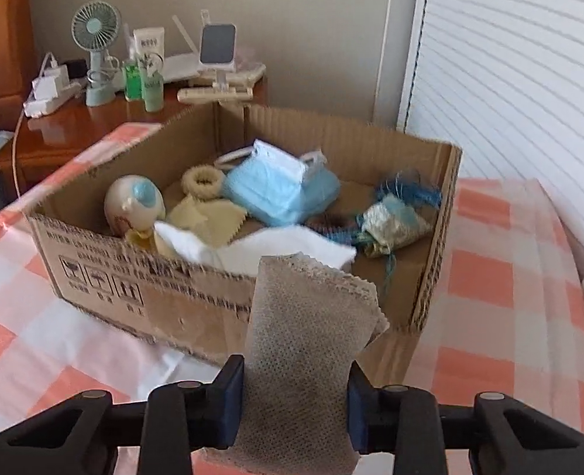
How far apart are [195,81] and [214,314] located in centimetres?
74.7

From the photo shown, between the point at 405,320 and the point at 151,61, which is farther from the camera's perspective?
the point at 151,61

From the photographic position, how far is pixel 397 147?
395 mm

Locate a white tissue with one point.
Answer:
(262, 249)

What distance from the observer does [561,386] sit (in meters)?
0.244

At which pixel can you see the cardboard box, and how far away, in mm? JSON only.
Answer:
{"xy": [191, 287], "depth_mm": 221}

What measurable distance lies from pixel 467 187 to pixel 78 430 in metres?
0.465

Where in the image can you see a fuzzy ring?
[202,181]

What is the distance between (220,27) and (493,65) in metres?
0.469

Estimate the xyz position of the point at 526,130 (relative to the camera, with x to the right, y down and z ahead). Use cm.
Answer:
(31.1, -14.6, 51.1)

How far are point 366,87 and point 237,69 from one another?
1.138 feet

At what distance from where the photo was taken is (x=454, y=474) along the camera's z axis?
0.654ft

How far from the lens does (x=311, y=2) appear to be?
0.897 metres

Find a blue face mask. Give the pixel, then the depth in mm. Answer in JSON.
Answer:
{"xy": [282, 195], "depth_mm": 334}

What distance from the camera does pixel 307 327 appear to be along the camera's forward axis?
0.123 metres

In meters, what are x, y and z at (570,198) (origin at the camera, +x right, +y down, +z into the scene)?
(0.316, -0.049, 0.422)

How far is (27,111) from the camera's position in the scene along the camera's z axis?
2.442 feet

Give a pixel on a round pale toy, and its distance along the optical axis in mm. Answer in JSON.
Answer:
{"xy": [127, 208], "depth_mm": 294}

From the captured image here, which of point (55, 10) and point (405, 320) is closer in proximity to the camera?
point (405, 320)

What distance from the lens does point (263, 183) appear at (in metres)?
0.355

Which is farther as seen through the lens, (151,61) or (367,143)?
(151,61)

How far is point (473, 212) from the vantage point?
0.408 meters

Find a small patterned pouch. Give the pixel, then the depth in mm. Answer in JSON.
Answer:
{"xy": [390, 228], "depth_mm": 316}
